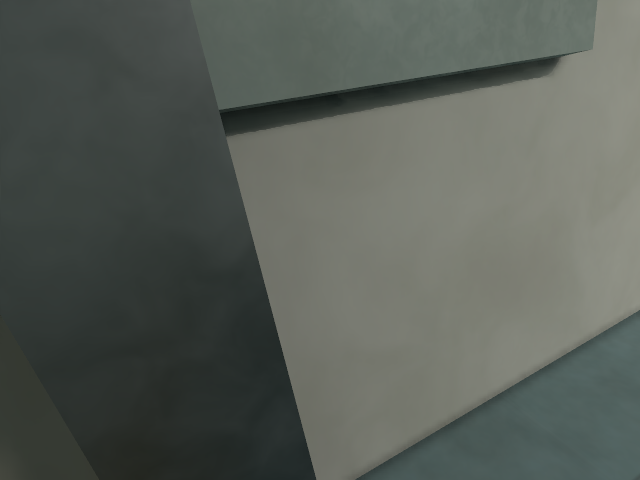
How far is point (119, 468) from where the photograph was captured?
28.9 centimetres

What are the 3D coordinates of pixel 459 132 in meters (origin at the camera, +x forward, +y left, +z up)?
(0.765, -0.325, 0.250)

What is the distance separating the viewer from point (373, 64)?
56.8 centimetres

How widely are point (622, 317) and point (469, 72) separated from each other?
4.120 ft

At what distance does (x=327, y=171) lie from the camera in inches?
26.01

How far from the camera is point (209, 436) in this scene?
0.316m

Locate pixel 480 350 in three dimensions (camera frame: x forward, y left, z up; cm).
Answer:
(100.7, -49.2, -33.8)

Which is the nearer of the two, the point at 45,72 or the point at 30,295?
the point at 45,72

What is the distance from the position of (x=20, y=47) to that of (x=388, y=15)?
21.09 inches

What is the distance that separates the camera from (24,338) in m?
0.236

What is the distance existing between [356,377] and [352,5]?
78.9 centimetres

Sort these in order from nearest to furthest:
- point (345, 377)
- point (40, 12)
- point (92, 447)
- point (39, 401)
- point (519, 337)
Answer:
point (40, 12), point (92, 447), point (39, 401), point (345, 377), point (519, 337)

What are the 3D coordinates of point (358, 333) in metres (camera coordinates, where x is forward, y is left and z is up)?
(0.800, -0.094, -0.227)

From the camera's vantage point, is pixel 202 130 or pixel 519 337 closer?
pixel 202 130

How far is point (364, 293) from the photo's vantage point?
0.776 m

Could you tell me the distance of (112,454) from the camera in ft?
0.929

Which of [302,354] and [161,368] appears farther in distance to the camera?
[302,354]

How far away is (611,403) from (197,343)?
1.298m

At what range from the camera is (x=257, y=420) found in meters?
0.334

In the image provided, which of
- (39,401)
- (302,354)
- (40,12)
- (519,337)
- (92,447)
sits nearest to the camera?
(40,12)

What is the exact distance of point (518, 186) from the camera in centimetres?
88.9

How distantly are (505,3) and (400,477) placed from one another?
3.818 feet

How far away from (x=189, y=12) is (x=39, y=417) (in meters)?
0.698
